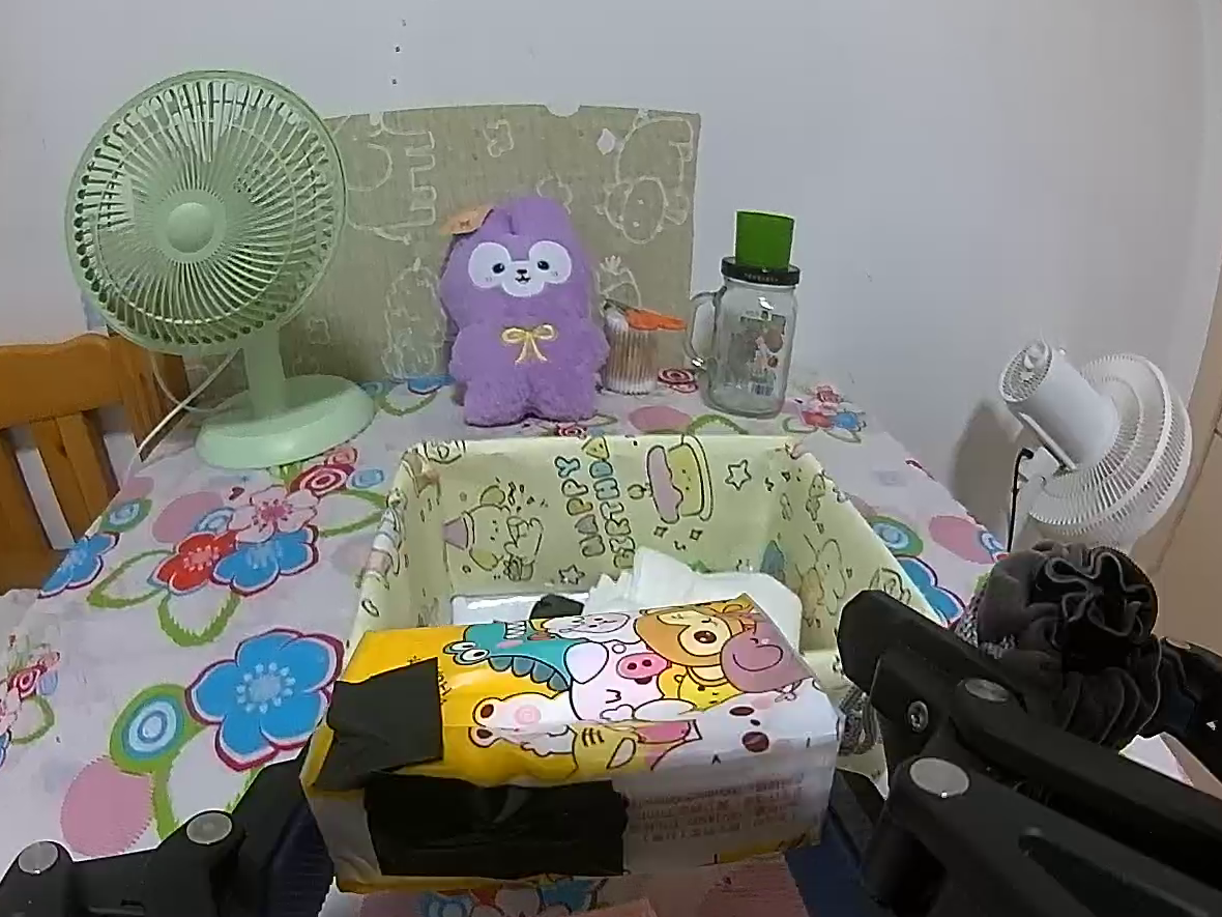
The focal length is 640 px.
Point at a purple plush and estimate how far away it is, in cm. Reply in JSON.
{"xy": [519, 309], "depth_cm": 51.4}
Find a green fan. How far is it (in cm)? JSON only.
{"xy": [212, 256], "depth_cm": 35.4}
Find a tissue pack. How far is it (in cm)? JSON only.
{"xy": [587, 722], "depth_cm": 8.4}
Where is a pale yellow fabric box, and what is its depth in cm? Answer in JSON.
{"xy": [616, 495], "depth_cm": 30.8}
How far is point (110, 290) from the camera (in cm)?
35.3
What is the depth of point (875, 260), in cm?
63.0
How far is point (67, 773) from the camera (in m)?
0.230
